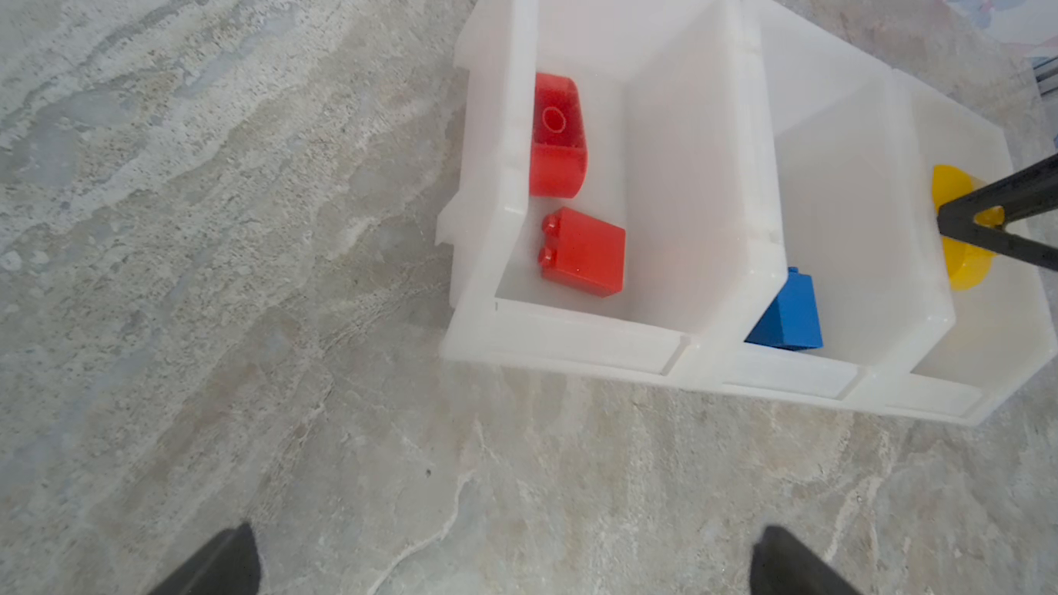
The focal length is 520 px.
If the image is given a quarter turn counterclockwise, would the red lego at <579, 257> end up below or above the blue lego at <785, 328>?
below
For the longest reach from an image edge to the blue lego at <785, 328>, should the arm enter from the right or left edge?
left
